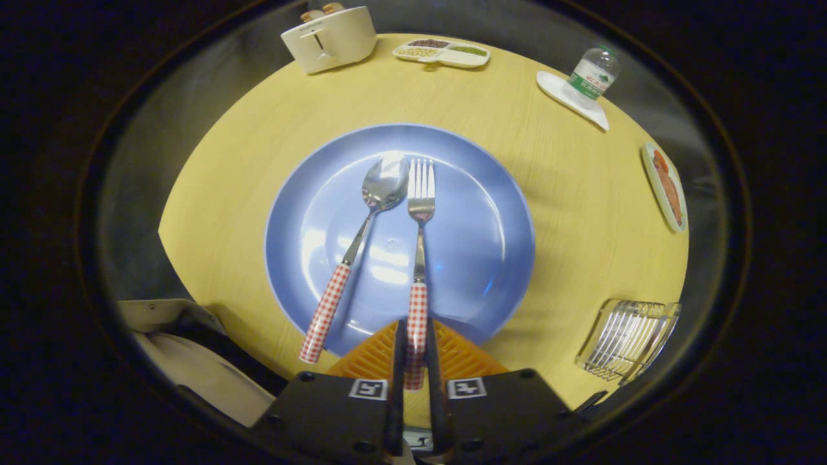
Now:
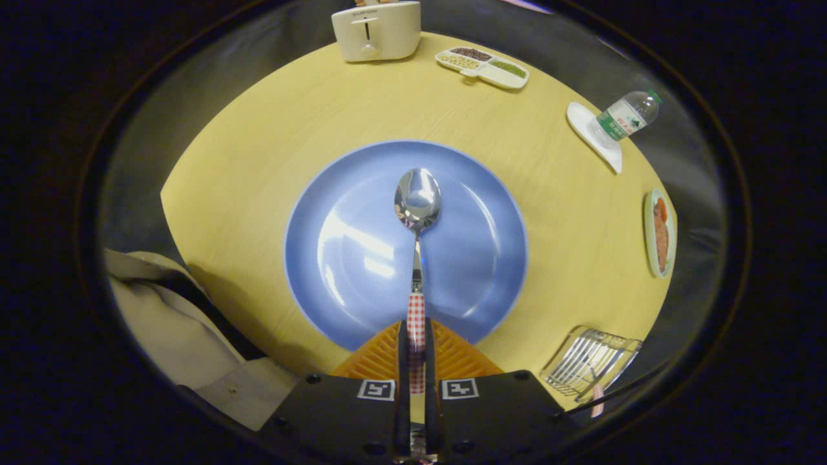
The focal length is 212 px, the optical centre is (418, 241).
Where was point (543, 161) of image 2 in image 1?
[524, 127]
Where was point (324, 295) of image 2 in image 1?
[315, 302]
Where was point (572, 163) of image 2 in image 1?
[555, 126]
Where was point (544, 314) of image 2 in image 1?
[568, 291]
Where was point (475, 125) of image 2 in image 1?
[445, 105]
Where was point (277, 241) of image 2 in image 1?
[264, 254]
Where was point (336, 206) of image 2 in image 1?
[313, 206]
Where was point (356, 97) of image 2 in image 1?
[323, 103]
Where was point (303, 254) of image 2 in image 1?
[287, 261]
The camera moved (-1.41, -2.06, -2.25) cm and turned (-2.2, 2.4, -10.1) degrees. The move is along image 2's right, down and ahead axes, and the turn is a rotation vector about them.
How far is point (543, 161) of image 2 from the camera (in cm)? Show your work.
Match in image 1: (524, 127)
Lens distortion: too large to triangulate
Depth: about 20.9 cm
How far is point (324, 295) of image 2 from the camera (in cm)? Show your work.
Match in image 1: (315, 302)
Lens distortion: too large to triangulate
Depth: about 17.2 cm
